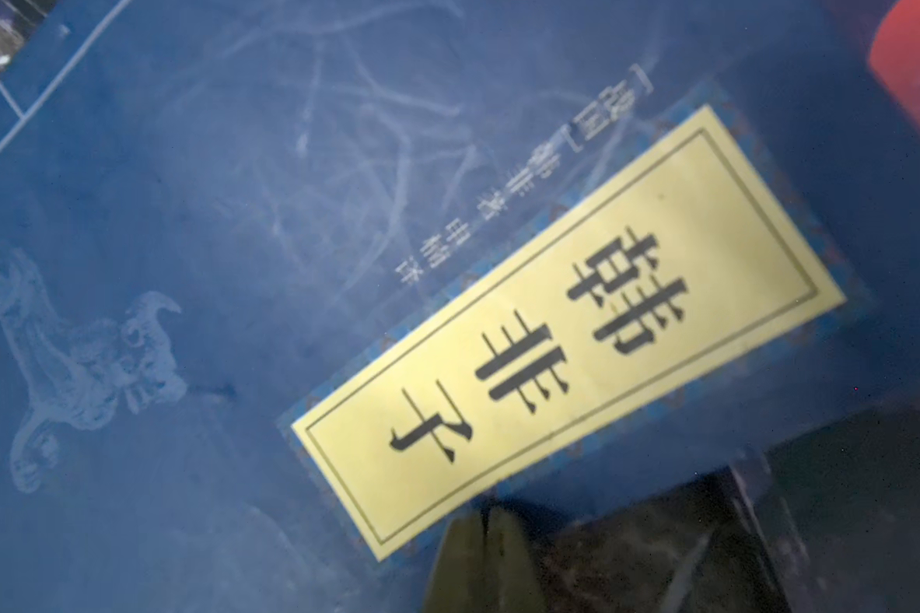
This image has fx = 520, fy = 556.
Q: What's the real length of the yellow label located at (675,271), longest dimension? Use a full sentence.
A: Physically, the yellow label located at (675,271) is about 82 mm in length.
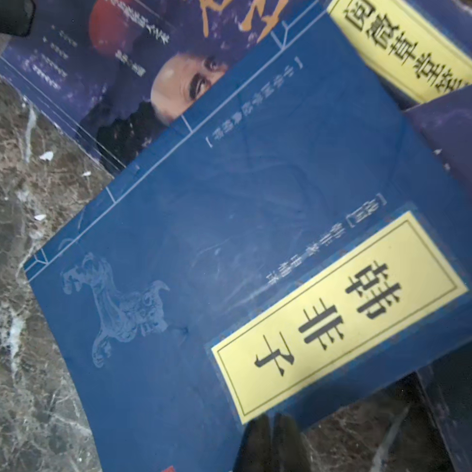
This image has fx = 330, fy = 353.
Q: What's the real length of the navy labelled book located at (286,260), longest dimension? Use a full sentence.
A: Physically, the navy labelled book located at (286,260) is about 183 mm in length.
